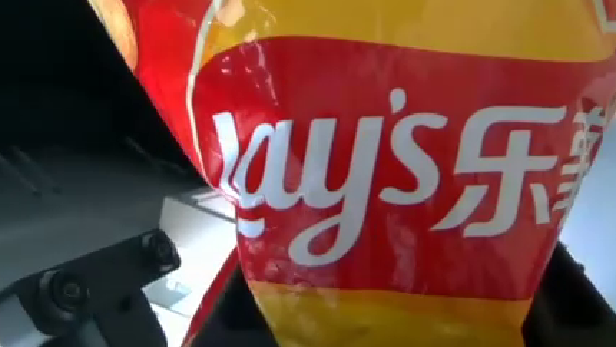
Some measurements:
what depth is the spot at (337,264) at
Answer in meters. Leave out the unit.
0.06
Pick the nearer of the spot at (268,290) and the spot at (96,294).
spot at (268,290)
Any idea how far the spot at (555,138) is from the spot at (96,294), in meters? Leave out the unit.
0.21
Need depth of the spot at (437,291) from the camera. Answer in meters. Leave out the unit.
0.06
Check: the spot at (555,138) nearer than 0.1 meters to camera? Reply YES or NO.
YES
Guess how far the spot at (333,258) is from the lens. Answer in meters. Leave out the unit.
0.06
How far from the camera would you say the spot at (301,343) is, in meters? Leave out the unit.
0.07
